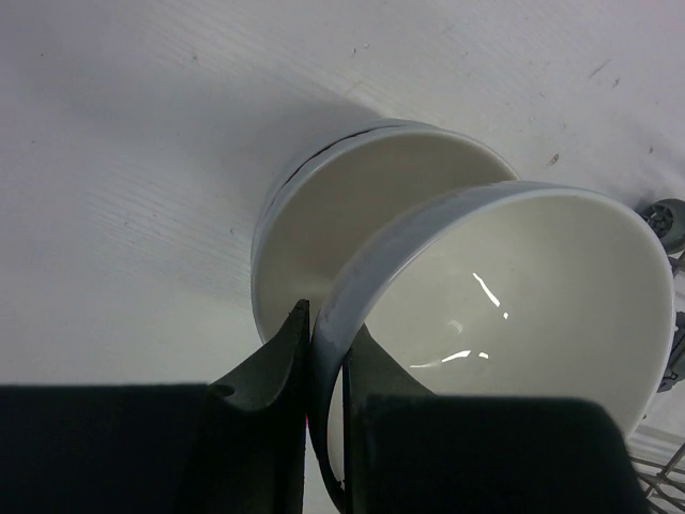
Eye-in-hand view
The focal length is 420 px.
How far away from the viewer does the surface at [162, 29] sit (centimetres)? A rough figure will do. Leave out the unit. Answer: 19
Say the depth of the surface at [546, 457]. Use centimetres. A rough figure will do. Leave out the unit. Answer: 3
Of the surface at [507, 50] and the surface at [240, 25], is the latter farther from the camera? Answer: No.
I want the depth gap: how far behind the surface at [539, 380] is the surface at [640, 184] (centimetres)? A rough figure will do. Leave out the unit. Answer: 11
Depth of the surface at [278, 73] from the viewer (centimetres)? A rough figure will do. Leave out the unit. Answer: 20
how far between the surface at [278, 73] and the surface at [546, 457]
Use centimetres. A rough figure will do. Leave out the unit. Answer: 21
